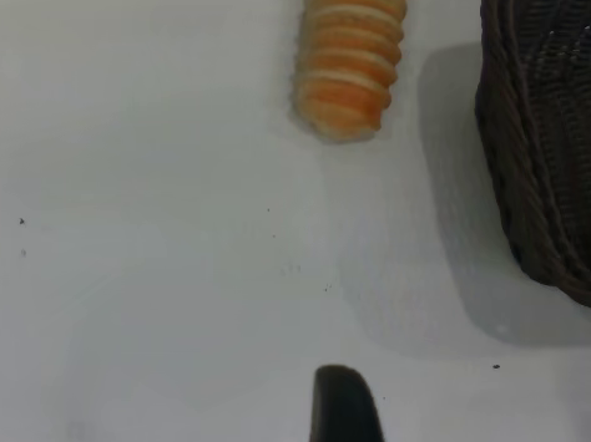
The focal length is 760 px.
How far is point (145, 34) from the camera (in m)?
0.51
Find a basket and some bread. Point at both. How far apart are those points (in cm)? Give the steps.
Basket: pixel (550, 127), depth ≈ 48.0 cm
Bread: pixel (349, 39), depth ≈ 46.7 cm
Difference in the image plane ≈ 13.7 cm
Depth difference = 48.0 - 46.7 = 1.3 cm
Total distance = √(difference in the image plane² + depth difference²) = √(13.7² + 1.3²) = 13.8 cm
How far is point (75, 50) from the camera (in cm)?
50.7
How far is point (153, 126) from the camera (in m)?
0.49
